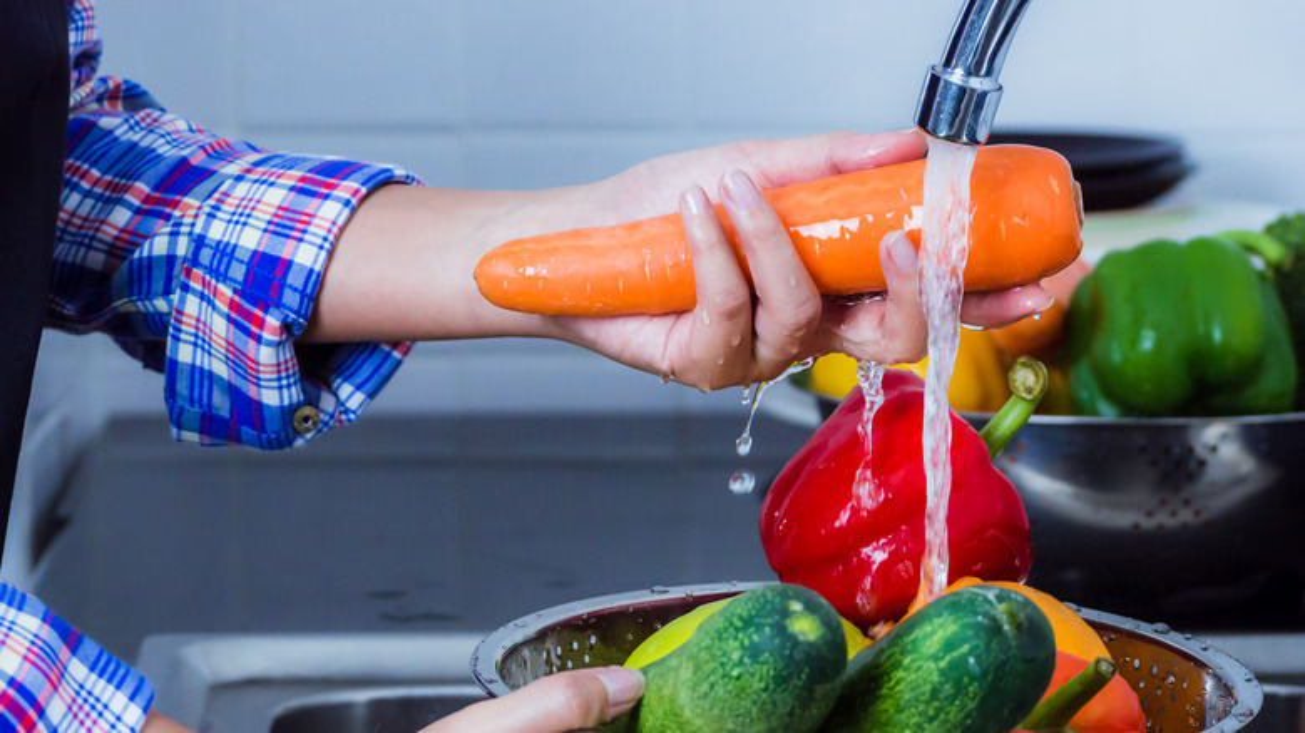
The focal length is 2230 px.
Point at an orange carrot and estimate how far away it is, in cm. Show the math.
Location: (817, 231)
Endpoints: (481, 281), (1078, 201)
Apparent span = sqrt((1078 - 481)^2 + (281 - 201)^2) = 602 px
True span: about 19.2 cm
Distance = focal length * true span / apparent span = 2230 * 19.2 / 602 = 71.1 cm
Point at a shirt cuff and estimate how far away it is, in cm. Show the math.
Location: (268, 308)
Endpoints: (245, 442), (298, 158)
Apparent span = sqrt((298 - 245)^2 + (442 - 158)^2) = 289 px
True span: about 10.7 cm
Distance = focal length * true span / apparent span = 2230 * 10.7 / 289 = 82.6 cm
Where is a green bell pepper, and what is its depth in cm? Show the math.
Location: (1180, 333)
Endpoints: (1069, 335), (1290, 332)
Apparent span = sqrt((1290 - 1069)^2 + (335 - 332)^2) = 221 px
True span: about 8.7 cm
Distance = focal length * true span / apparent span = 2230 * 8.7 / 221 = 87.8 cm
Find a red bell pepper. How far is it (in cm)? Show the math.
Location: (895, 524)
Endpoints: (765, 548), (1043, 390)
Apparent span = sqrt((1043 - 765)^2 + (548 - 390)^2) = 320 px
True span: about 10.1 cm
Distance = focal length * true span / apparent span = 2230 * 10.1 / 320 = 70.4 cm
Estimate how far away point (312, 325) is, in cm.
82.5
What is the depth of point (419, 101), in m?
1.204
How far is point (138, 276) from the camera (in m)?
0.828
